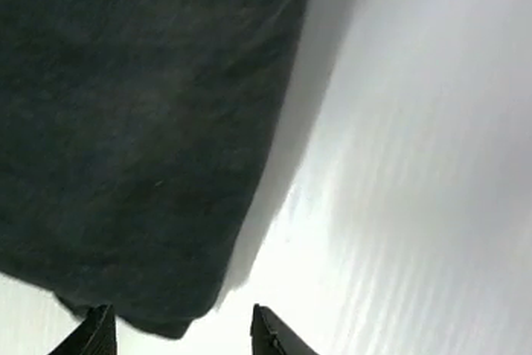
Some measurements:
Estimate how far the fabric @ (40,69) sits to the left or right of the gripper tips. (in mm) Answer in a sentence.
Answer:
In the left-right direction, the fabric @ (40,69) is displaced from the claw by 53 millimetres to the left.
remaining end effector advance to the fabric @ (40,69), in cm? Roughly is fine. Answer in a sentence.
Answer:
Projected onto the approach axis, the distance from the fingertips to the fabric @ (40,69) comes to 11 centimetres.
